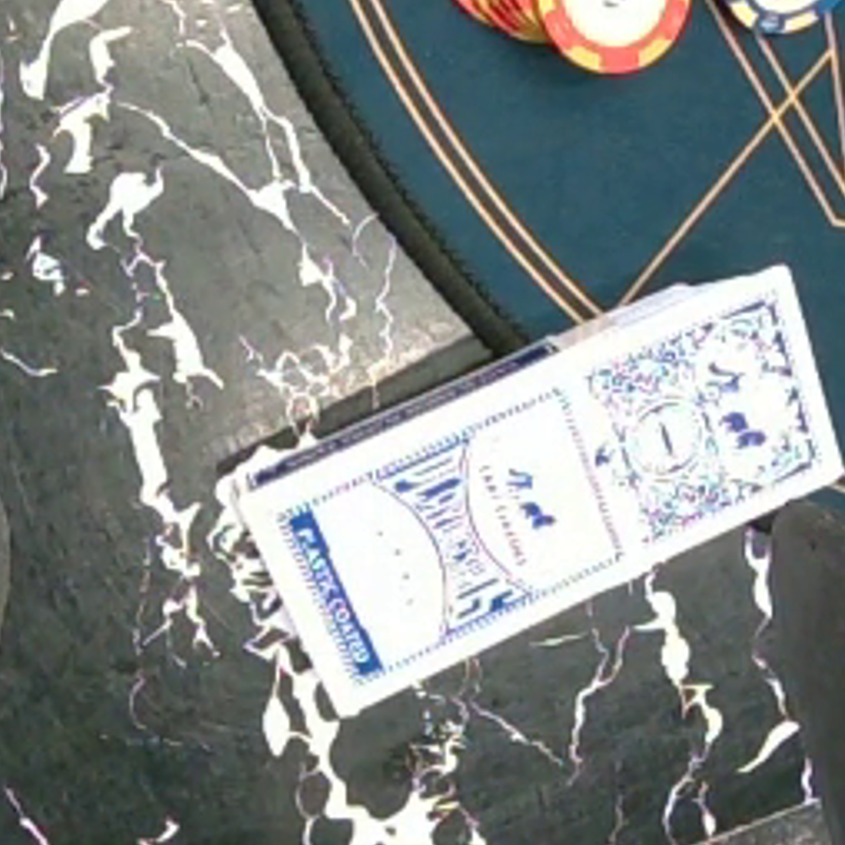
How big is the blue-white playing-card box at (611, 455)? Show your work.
Actual size ≈ 14.9 cm
Edges: (280, 600), (813, 367)
Size in pixels = √((813 − 280)² + (600 − 367)²) = 582 px
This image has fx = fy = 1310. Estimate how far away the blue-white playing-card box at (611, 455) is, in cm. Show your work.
Depth = focal length × actual size ÷ size in pixels = 1310 × 14.9 ÷ 582 = 33.5 cm
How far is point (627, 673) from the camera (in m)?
0.374
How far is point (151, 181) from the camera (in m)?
0.313
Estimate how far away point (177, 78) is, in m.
0.310
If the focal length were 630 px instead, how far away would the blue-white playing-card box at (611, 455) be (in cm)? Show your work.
Depth = focal length × actual size ÷ size in pixels = 630 × 14.9 ÷ 582 = 16.1 cm
